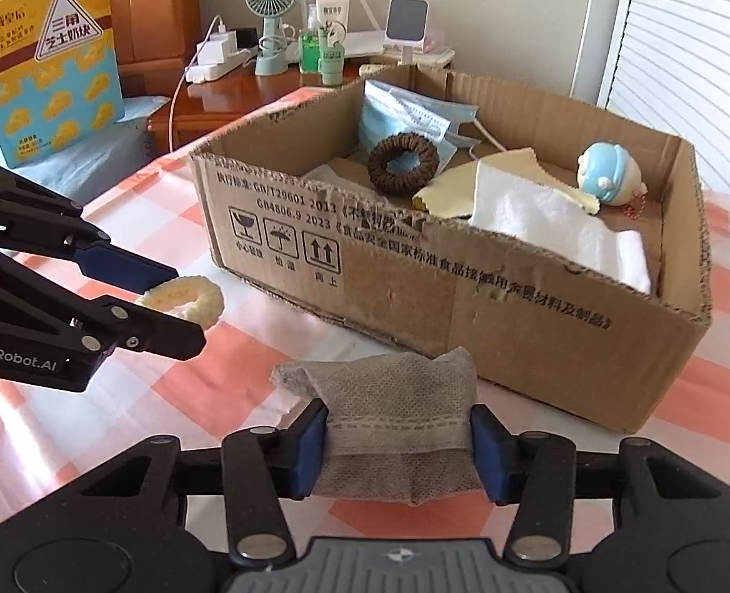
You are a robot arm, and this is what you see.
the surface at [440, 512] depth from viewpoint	16.8 centimeters
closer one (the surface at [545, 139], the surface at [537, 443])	the surface at [537, 443]
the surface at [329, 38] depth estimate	66.8 centimeters
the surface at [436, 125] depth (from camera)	28.9 centimeters
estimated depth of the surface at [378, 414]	13.3 centimeters
